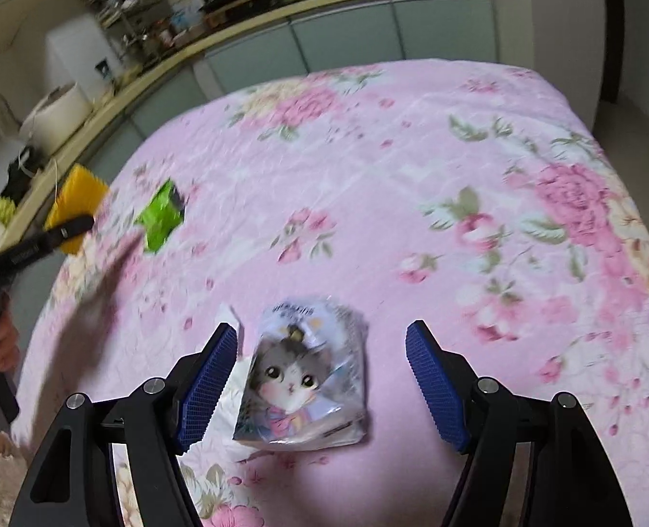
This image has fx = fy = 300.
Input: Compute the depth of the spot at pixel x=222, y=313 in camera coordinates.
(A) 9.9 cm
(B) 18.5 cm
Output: B
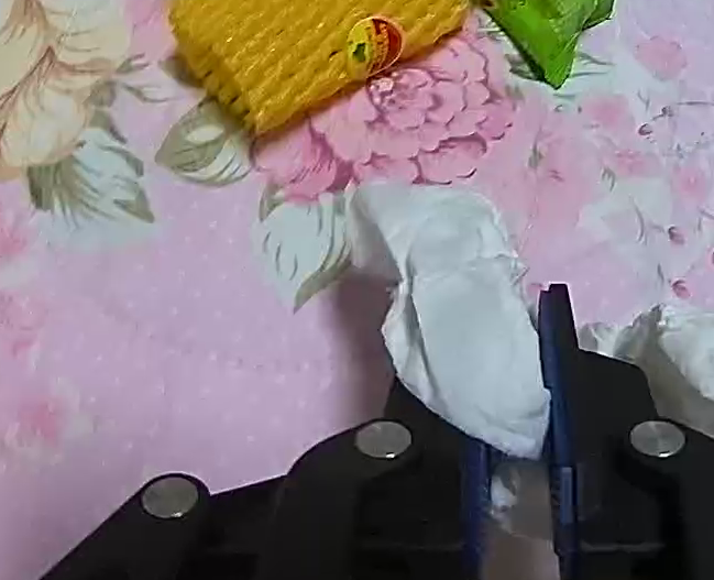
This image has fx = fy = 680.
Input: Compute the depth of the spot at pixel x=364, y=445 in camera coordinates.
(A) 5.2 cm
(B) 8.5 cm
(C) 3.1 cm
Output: B
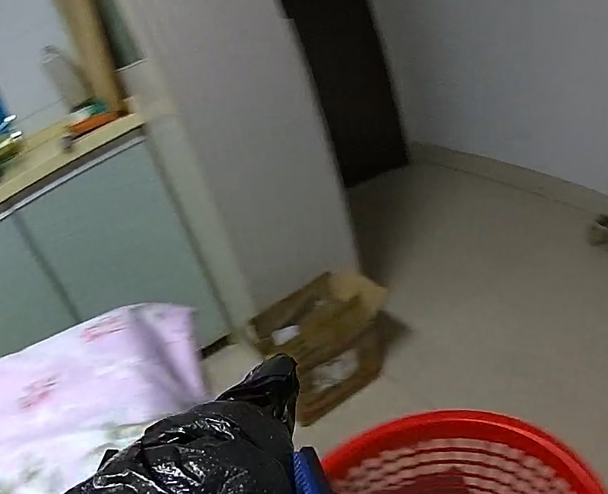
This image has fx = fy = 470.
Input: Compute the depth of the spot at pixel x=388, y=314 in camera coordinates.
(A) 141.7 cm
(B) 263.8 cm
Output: A
